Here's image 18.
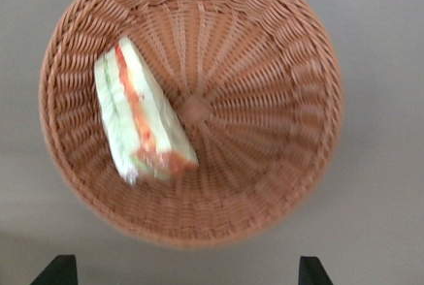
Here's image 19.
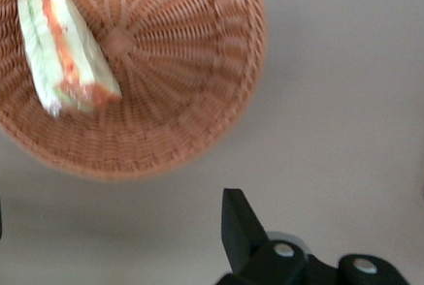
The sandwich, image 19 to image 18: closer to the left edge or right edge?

right edge

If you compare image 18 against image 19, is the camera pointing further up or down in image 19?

down

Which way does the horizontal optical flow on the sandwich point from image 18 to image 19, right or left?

left

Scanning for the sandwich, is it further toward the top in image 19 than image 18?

yes

